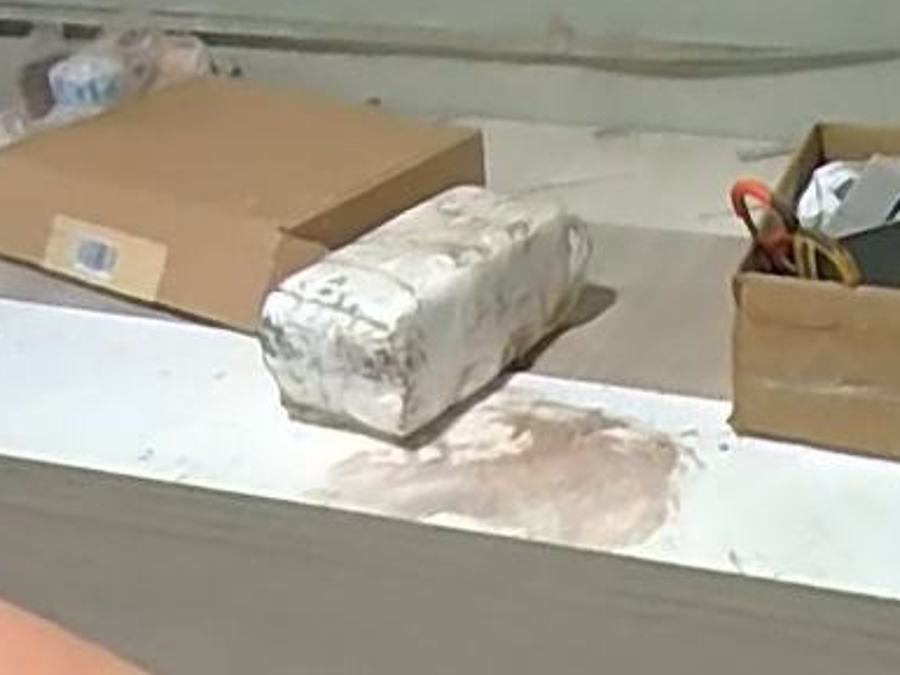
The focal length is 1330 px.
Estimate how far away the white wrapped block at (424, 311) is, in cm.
96.9
